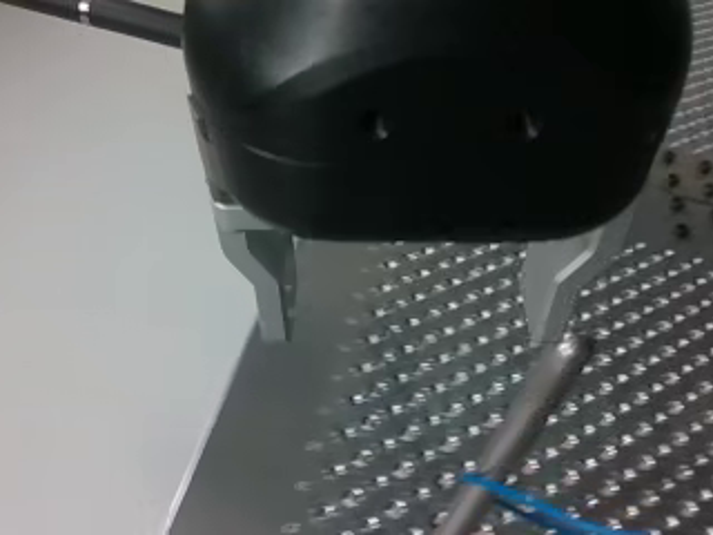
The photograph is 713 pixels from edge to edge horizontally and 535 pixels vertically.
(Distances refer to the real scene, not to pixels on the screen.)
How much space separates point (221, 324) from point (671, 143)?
406 mm

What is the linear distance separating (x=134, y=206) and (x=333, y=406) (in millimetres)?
181

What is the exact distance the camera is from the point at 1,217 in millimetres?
391

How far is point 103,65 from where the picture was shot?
513mm

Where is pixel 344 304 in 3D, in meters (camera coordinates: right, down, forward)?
(-0.007, 0.021, 0.381)

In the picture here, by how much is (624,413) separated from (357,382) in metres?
0.14

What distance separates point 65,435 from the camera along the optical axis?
11.98 inches

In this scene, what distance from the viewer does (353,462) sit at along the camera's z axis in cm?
31.4

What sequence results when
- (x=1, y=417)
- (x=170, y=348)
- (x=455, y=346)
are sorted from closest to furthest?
(x=1, y=417) < (x=170, y=348) < (x=455, y=346)

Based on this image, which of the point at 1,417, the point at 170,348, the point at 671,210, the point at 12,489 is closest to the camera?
the point at 12,489

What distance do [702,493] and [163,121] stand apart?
0.40 metres

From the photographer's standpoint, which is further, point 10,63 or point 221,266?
point 10,63

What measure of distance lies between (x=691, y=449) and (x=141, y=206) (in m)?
0.34

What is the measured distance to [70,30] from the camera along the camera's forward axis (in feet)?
1.79

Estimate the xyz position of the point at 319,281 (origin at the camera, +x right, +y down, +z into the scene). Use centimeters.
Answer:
(-2.1, 0.8, 38.9)

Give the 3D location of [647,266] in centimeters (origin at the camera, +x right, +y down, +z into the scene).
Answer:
(19.2, -0.1, 44.6)

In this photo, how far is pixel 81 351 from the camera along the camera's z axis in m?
0.34

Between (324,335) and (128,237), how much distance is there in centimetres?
13.0

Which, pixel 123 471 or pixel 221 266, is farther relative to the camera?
pixel 221 266

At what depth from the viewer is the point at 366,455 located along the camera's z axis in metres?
0.32

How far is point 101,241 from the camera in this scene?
1.276 ft

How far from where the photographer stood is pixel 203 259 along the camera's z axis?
1.283 ft

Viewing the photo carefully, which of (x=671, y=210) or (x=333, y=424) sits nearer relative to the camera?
(x=333, y=424)
